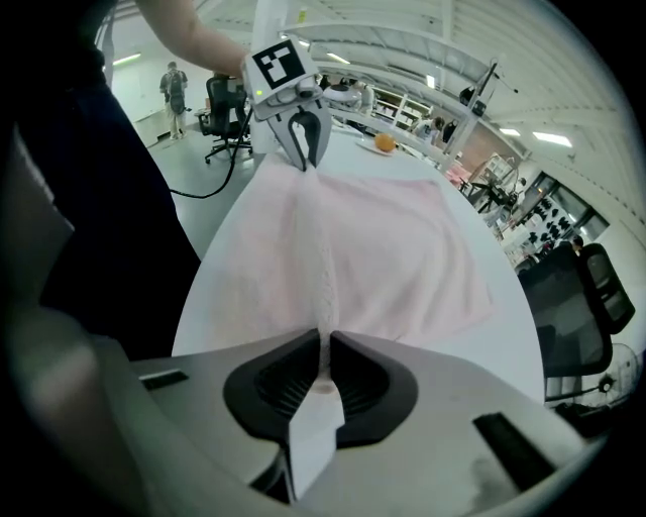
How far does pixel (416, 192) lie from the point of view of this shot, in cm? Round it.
32 cm
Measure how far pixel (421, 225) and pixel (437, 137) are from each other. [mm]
1828 mm
